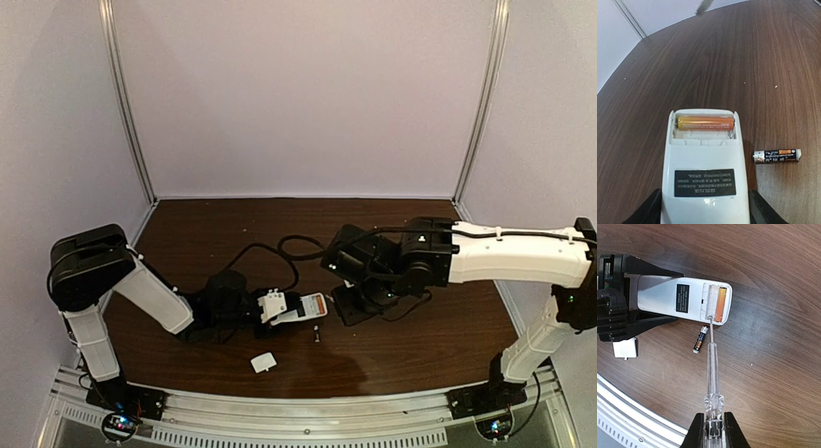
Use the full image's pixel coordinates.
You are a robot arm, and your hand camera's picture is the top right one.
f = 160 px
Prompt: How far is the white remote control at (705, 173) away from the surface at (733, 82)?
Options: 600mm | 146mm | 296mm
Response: 146mm

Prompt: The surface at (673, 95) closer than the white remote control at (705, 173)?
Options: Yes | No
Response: No

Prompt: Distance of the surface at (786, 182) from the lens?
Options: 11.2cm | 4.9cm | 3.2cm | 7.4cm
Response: 11.2cm

